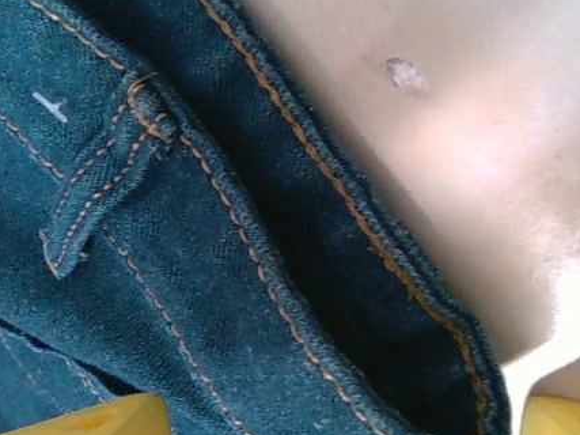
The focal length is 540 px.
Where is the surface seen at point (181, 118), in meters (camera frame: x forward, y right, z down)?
(0.087, -0.017, -0.016)

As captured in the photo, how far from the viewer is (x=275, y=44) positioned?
0.272 feet

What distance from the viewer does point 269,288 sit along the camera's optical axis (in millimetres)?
86

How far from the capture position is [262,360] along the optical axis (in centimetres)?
9.0

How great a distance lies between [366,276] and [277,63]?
3.6cm

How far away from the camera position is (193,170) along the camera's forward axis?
9.0 cm

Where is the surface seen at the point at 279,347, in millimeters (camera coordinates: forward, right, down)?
(87, -2, 21)

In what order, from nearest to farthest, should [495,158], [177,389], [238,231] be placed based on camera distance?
1. [495,158]
2. [238,231]
3. [177,389]

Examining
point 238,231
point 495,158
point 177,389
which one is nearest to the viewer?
point 495,158

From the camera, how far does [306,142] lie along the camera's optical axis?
8.4 centimetres

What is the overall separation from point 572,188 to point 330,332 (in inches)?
1.78

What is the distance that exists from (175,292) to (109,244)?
17 millimetres

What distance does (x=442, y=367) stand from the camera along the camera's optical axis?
3.28 inches

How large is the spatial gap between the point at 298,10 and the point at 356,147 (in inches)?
0.86

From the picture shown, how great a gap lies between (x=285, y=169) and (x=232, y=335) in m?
0.030

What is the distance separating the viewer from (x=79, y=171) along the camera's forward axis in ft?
0.342

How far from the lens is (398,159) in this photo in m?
0.077

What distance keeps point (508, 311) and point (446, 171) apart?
0.023 meters

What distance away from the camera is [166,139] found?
0.089 meters

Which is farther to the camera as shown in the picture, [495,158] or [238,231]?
[238,231]

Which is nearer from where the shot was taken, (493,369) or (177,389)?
(493,369)

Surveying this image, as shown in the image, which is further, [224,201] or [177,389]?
[177,389]

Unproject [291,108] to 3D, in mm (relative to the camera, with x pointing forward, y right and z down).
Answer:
(83, 0, -17)
